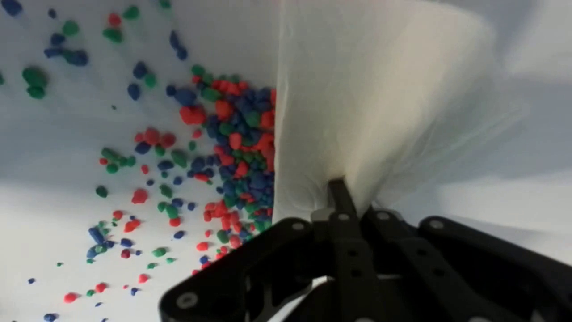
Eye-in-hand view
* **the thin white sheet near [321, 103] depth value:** 6.1 in
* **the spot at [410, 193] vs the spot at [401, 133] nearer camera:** the spot at [401, 133]
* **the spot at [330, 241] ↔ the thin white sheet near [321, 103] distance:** 2.8 in
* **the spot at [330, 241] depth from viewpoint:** 4.2 in
